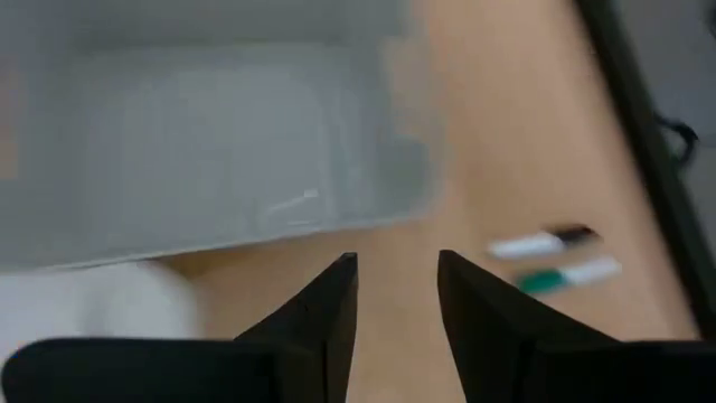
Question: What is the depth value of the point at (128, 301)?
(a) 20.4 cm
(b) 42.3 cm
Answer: a

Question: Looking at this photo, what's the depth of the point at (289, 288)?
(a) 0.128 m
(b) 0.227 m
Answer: b

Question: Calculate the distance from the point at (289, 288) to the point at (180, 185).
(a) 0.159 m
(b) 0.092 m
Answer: b

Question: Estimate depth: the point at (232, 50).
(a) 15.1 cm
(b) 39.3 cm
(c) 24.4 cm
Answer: c

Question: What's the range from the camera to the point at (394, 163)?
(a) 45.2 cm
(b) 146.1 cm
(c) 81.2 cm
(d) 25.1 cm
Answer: d

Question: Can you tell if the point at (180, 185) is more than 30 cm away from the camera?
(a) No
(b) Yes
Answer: a

